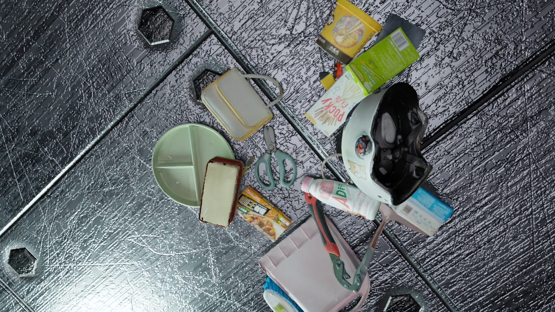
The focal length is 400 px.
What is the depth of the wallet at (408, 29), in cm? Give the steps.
Edge pixels: (382, 26), (418, 46)
Physical size ≈ 9.7 cm
Size in the image = sqrt((418 - 382)^2 + (46 - 26)^2) = 41 px
Depth = focal length * physical size / size in the image = 400 * 9.7 / 41 = 94.6 cm
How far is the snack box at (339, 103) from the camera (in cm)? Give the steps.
Edge pixels: (357, 83), (316, 126)
Physical size ≈ 14.5 cm
Size in the image = sqrt((357 - 316)^2 + (126 - 83)^2) = 59 px
Depth = focal length * physical size / size in the image = 400 * 14.5 / 59 = 98.3 cm
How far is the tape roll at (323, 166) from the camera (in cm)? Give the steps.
Edge pixels: (322, 178), (350, 178)
Physical size ≈ 7.2 cm
Size in the image = 350 - 322 = 28 px
Depth = focal length * physical size / size in the image = 400 * 7.2 / 28 = 102.9 cm
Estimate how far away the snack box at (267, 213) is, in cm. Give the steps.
Edge pixels: (239, 195), (283, 232)
Physical size ≈ 15.6 cm
Size in the image = sqrt((283 - 239)^2 + (232 - 195)^2) = 57 px
Depth = focal length * physical size / size in the image = 400 * 15.6 / 57 = 109.5 cm
